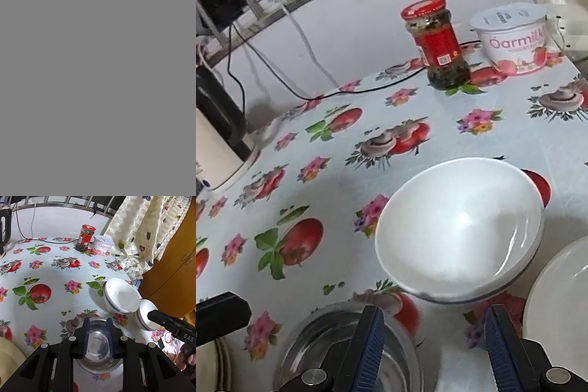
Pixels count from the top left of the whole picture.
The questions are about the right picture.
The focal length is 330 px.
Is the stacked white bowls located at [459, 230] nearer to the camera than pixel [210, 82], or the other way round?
the stacked white bowls located at [459, 230]

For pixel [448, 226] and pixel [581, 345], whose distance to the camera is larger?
pixel [448, 226]

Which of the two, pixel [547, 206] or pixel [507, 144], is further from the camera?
pixel [507, 144]

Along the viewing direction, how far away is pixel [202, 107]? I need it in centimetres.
52.1cm

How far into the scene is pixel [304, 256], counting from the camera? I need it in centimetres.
35.3cm

